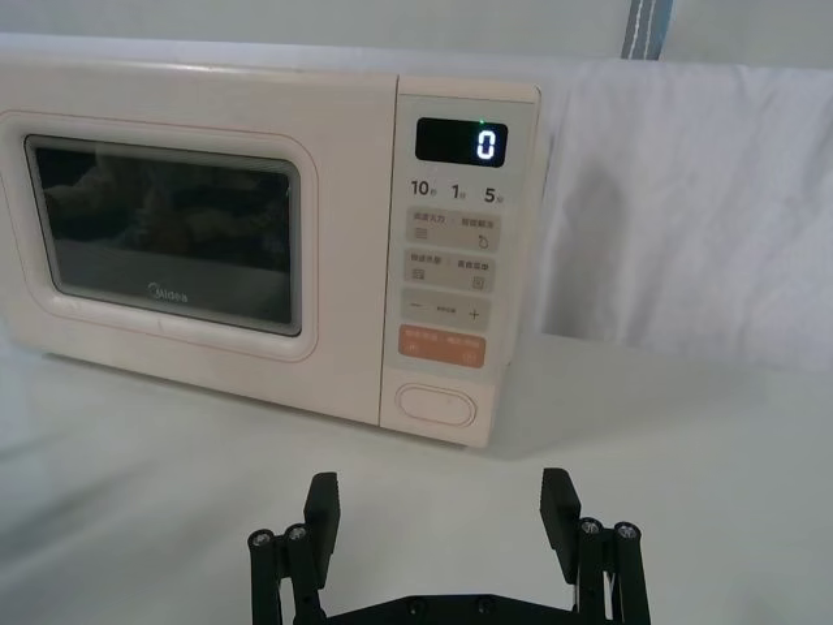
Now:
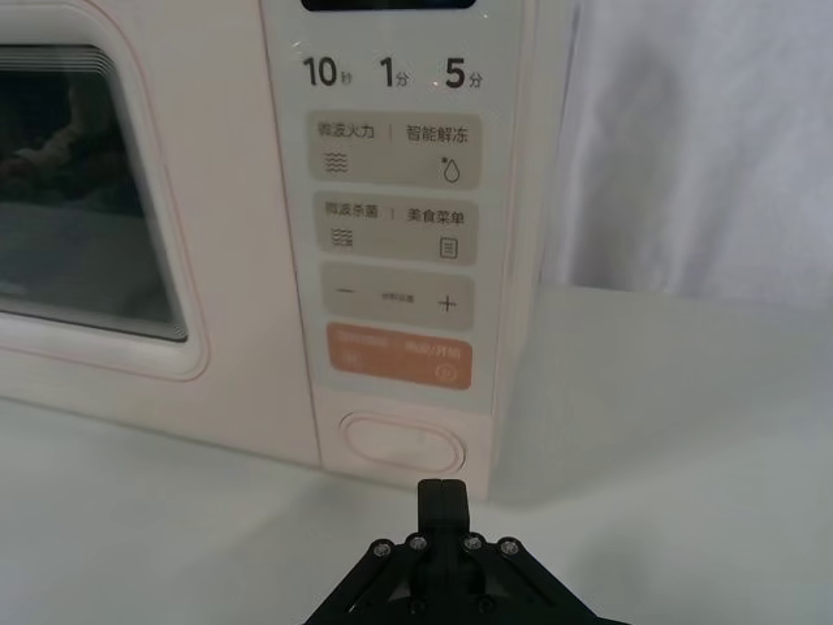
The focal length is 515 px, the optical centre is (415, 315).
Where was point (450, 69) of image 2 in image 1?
[487, 193]
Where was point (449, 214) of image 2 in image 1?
[480, 264]
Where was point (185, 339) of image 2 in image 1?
[298, 334]
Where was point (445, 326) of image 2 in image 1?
[472, 327]
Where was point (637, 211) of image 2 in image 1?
[593, 281]
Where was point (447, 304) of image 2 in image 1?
[474, 314]
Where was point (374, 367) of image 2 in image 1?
[425, 353]
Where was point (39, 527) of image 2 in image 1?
[191, 452]
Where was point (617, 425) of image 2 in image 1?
[571, 419]
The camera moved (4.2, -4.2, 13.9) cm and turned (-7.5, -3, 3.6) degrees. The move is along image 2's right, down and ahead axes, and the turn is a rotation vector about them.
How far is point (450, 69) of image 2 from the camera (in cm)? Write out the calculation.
Same point in image 1: (487, 193)
Lens distortion: small
With the camera's turn undone = (487, 193) rotated by (7.5, 3, -3.6) degrees = (508, 112)
Disparity in x = 508 − 450 = 58 px
Pixels from centre = 508 − 415 = 93 px
Depth = (focal length × move right − pixels from centre × move ahead) / disparity = (515 × 4.2 − 93 × 13.9) / 58 = (2163 − 1292.7) / 58 = 870.3 / 58 = 15.0 cm
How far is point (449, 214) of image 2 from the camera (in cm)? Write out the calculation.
Same point in image 1: (480, 264)
Lens distortion: small
With the camera's turn undone = (480, 264) rotated by (7.5, 3, -3.6) degrees = (504, 189)
Disparity in x = 504 − 449 = 55 px
Pixels from centre = 504 − 415 = 89 px
Depth = (focal length × move right − pixels from centre × move ahead) / disparity = (515 × 4.2 − 89 × 13.9) / 55 = (2163 − 1237.1) / 55 = 925.9 / 55 = 16.8 cm
